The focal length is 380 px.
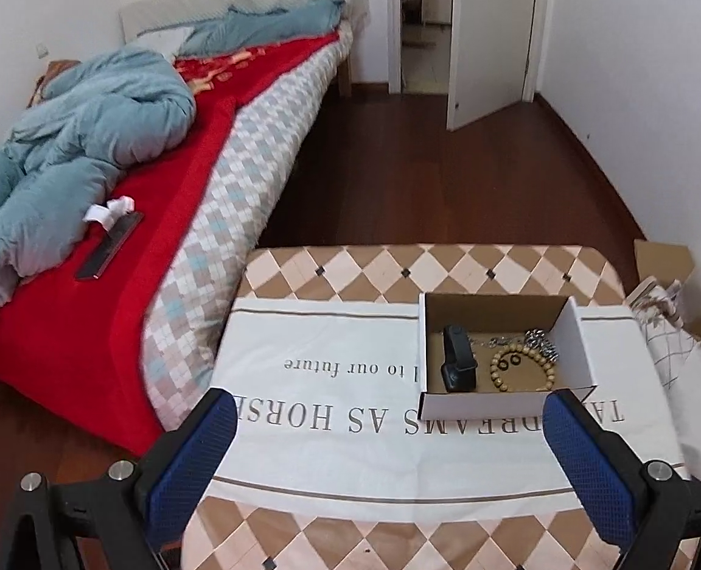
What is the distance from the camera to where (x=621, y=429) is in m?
0.326

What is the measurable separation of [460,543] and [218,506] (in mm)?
246

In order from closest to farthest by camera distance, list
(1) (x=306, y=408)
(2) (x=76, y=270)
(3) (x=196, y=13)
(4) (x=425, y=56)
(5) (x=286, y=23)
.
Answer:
(1) (x=306, y=408), (2) (x=76, y=270), (5) (x=286, y=23), (3) (x=196, y=13), (4) (x=425, y=56)

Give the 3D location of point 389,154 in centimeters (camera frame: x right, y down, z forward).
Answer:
(16.6, -58.6, 160.0)

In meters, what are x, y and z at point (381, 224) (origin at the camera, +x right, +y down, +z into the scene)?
(0.105, -0.209, 1.280)

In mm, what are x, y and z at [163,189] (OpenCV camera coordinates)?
(-362, -180, 638)

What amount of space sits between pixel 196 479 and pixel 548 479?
36.4 cm

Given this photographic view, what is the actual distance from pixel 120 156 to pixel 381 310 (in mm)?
656

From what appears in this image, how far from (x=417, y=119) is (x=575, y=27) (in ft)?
3.367

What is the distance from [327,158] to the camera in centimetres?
161.3

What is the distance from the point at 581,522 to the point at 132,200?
855mm

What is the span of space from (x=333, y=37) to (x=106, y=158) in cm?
126.0

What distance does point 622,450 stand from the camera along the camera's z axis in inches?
2.66

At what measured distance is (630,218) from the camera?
112.1cm

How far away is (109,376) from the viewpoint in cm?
44.1

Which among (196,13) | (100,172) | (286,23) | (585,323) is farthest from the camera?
(196,13)

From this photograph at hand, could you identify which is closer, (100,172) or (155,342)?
(155,342)

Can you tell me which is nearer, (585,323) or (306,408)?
(306,408)

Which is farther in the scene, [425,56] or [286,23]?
[425,56]

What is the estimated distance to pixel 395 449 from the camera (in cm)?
35.8

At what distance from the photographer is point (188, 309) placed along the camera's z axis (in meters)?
0.498

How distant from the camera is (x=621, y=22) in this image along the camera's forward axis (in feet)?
2.970

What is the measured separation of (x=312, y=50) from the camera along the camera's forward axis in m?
1.291
